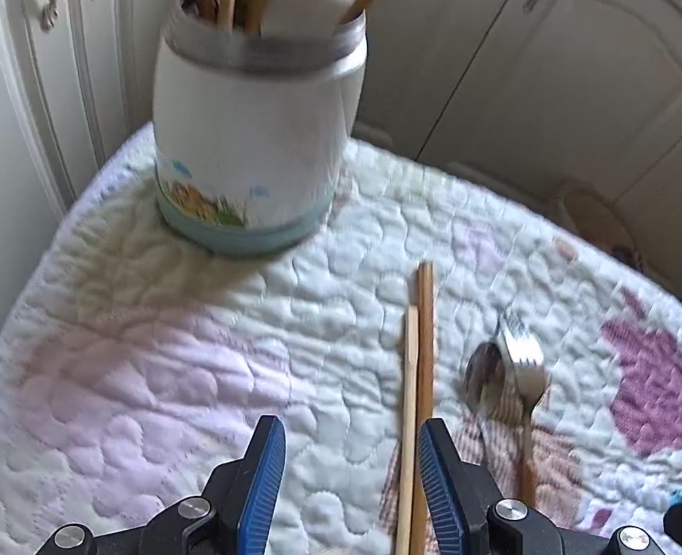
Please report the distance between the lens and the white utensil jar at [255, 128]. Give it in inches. Around 6.3 inches.
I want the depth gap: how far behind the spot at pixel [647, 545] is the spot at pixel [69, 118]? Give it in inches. Around 12.8 inches.
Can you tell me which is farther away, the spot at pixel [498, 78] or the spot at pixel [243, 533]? The spot at pixel [498, 78].
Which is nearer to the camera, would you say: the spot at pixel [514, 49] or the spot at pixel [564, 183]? The spot at pixel [514, 49].
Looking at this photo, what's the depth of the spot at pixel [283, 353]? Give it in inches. Around 8.1 inches.
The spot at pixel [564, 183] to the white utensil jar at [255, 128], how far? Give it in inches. Around 35.3 inches.
